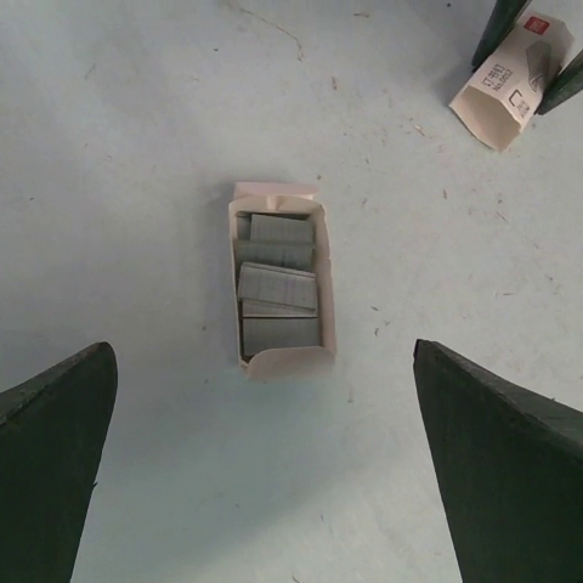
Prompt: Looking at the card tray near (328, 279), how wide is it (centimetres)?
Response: 3.5

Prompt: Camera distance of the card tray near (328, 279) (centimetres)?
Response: 18.3

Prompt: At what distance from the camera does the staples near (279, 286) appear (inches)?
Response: 7.0

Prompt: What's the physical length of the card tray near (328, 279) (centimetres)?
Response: 6.5

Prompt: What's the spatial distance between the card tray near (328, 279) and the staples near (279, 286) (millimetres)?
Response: 18

